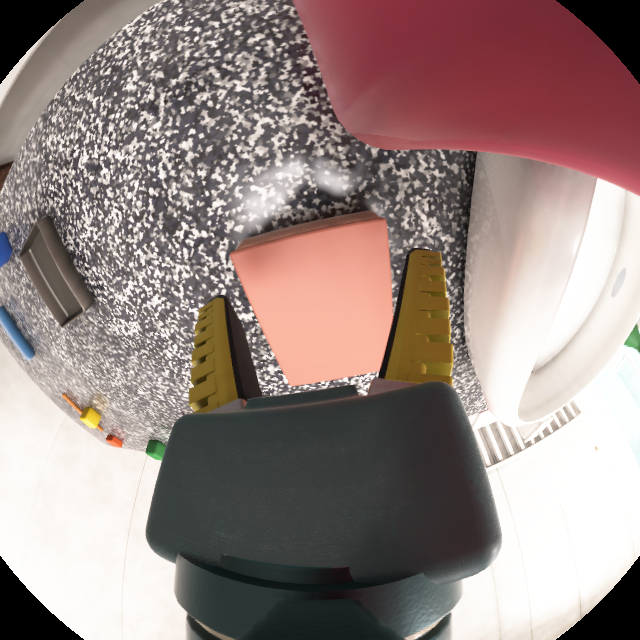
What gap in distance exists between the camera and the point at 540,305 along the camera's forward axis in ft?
0.40

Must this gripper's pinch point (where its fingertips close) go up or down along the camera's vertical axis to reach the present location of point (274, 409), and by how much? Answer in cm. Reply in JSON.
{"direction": "down", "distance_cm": 3.9}

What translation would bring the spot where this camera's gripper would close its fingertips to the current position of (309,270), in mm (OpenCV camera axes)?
(-7, -24, 55)

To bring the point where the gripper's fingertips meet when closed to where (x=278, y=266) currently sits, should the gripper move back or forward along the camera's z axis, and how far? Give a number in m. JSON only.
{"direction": "forward", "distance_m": 0.051}

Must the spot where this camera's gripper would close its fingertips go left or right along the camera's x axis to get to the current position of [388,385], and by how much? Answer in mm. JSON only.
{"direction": "right", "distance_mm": 20}

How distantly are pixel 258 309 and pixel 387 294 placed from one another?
119 mm

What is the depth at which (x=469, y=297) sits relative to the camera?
22.7 cm

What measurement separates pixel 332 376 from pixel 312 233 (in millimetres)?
171

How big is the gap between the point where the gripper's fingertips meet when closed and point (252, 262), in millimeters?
78

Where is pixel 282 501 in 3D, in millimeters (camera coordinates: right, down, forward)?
(-7, 34, 35)

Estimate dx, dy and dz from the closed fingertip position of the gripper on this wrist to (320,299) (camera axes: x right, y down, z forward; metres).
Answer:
(0.002, -0.001, 0.073)

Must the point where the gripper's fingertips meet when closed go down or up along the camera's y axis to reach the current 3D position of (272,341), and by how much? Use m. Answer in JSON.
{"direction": "down", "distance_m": 0.039}

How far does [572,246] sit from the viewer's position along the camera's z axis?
87 mm

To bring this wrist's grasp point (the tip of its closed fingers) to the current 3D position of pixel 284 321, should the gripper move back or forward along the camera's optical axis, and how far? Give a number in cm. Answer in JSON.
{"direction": "forward", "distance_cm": 8.6}

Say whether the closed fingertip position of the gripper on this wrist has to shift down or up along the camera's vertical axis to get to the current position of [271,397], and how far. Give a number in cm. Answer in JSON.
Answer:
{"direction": "down", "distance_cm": 3.8}

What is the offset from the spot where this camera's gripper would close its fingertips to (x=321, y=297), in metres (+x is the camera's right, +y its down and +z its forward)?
(0.003, -0.003, 0.072)

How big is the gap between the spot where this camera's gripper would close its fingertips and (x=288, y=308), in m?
0.08

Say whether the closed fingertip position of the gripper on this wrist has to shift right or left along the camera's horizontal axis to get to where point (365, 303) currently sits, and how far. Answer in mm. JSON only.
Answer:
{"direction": "right", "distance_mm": 43}

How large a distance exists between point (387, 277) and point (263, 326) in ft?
0.41

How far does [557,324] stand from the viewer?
292mm
